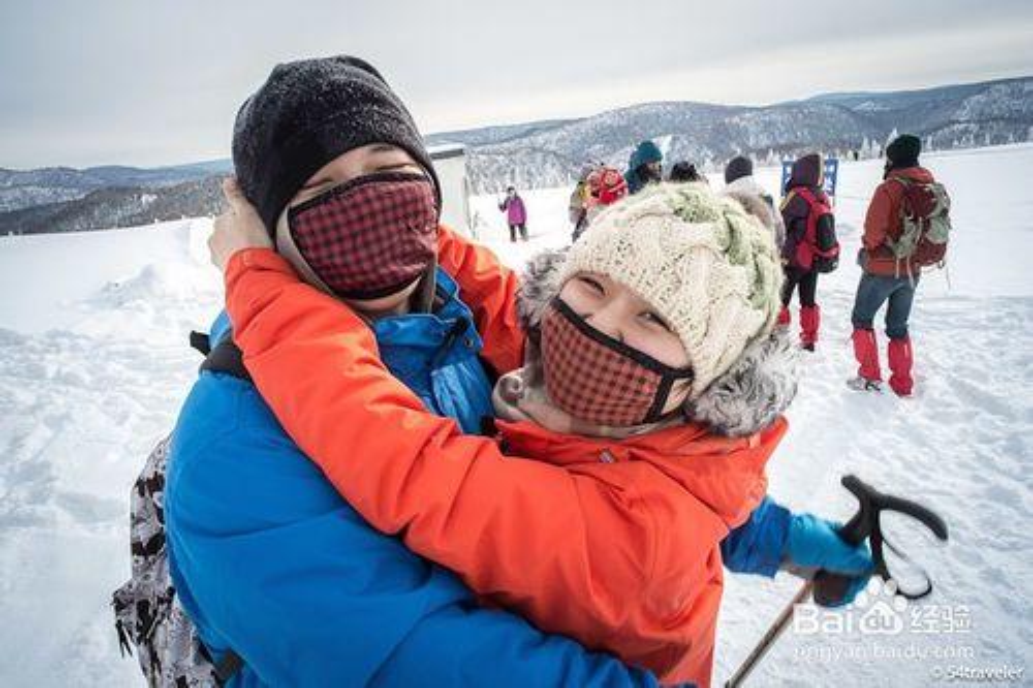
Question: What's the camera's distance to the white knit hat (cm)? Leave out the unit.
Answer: 88.2

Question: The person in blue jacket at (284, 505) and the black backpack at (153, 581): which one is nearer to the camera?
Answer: person in blue jacket

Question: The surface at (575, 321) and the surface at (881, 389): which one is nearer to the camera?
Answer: surface at (575, 321)

